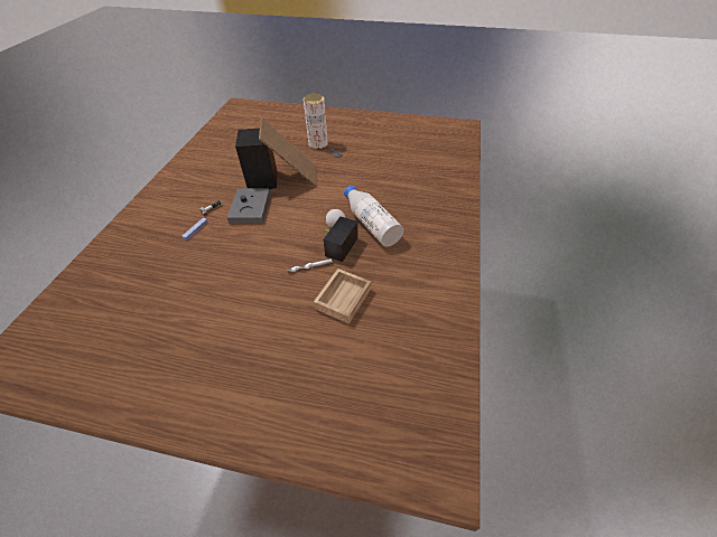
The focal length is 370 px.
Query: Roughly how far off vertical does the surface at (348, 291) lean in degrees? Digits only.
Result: 90
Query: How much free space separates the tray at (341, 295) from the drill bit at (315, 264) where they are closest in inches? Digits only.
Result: 1.3
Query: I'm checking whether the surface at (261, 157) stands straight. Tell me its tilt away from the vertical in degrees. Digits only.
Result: 0
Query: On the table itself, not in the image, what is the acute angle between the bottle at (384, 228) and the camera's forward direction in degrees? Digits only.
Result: 30
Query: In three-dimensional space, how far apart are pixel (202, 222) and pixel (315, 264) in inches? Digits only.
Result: 11.4
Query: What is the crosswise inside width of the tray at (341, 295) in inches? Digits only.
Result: 2.3
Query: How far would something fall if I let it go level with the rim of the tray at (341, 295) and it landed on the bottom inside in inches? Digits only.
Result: 0.7
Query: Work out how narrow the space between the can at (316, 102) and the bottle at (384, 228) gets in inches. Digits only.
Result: 9.3
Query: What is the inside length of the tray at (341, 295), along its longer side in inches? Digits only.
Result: 3.0
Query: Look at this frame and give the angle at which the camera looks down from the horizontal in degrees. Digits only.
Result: 49
